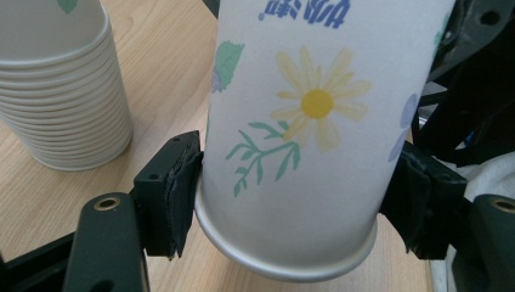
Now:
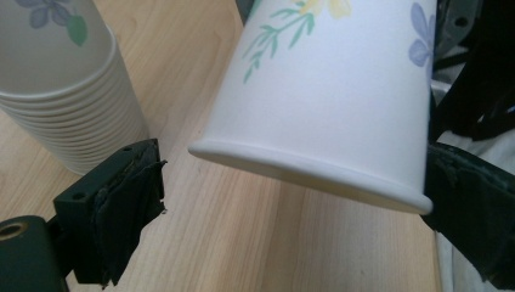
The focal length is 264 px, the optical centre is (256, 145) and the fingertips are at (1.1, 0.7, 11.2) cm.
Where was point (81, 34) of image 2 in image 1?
[71, 2]
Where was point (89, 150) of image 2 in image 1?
[64, 137]
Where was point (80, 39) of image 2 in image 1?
[69, 7]
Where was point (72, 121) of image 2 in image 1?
[49, 99]
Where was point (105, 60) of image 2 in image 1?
[94, 35]
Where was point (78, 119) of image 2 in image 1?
[56, 98]
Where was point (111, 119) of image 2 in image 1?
[93, 105]
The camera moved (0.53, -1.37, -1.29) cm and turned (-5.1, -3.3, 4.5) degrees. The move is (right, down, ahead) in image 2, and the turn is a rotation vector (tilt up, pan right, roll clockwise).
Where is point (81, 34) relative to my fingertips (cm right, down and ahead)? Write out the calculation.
Match in image 1: (71, 2)
Lens distortion: small
With the camera's turn undone = (71, 2) rotated by (5.1, 3.3, -4.5) degrees = (73, -9)
Parallax in y = -9 - 34 = -43 px
Pixels from centre = -9 - 145 = -154 px
Depth = (focal length * move down - pixels from centre * move ahead) / parallax = (264 * (-1.37) - (-154) * (-1.29)) / (-43) = (-361.68 - 198.66) / (-43) = -560.34 / (-43) = 13.0 cm
Right of the camera = (x - centre x) * depth / focal length = (81 - 256) * 13.0 / 264 = -8.6 cm
Down from the camera = (y - centre y) * depth / focal length = (34 - 145) * 13.0 / 264 = -5.5 cm
From the fingertips = (right, down, depth) - fingertips = (-8.6, -5.5, 13.0) - (1.1, 0.7, 11.2) = (-9.7, -6.2, 1.8) cm
Is that point where the fingertips would close? no
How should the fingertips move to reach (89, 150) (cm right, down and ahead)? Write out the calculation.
Match in image 1: (64, 137)
Lens distortion: small
With the camera's turn undone = (64, 137) rotated by (5.1, 3.3, -4.5) degrees = (85, 128)
Parallax in y = 128 - 150 = -22 px
Pixels from centre = 128 - 145 = -17 px
Depth = (focal length * move down - pixels from centre * move ahead) / parallax = (264 * (-1.37) - (-17) * (-1.29)) / (-22) = (-361.68 - 21.93) / (-22) = -383.61 / (-22) = 17.4 cm
Right of the camera = (x - centre x) * depth / focal length = (89 - 256) * 17.4 / 264 = -11.0 cm
Down from the camera = (y - centre y) * depth / focal length = (150 - 145) * 17.4 / 264 = 0.3 cm
From the fingertips = (right, down, depth) - fingertips = (-11.0, 0.3, 17.4) - (1.1, 0.7, 11.2) = (-12.1, -0.4, 6.2) cm
Is that point where the fingertips would close? no
